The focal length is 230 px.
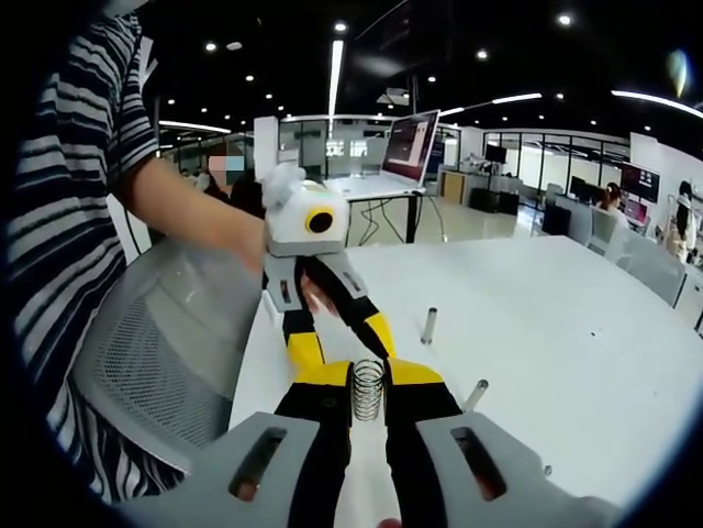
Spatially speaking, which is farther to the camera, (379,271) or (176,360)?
(379,271)

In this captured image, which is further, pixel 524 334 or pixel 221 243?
pixel 524 334

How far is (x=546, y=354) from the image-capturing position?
0.814 ft

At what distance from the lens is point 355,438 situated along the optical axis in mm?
182

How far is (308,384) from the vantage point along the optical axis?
0.265ft

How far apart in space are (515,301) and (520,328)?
0.084 metres

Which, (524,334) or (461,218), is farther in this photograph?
(461,218)

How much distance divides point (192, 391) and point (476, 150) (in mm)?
6651

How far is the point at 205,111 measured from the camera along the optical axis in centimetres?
370.5

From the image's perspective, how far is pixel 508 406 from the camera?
191 millimetres

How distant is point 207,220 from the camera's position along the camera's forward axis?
8.92 inches

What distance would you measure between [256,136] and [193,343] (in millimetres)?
5824

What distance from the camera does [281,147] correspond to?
16.601 feet

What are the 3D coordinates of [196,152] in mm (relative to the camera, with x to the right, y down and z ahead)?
(-4008, -2649, 4206)

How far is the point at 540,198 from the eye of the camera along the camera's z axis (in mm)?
4168

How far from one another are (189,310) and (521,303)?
0.573 metres

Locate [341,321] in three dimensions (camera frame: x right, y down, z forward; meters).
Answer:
(-0.029, 0.095, 0.355)
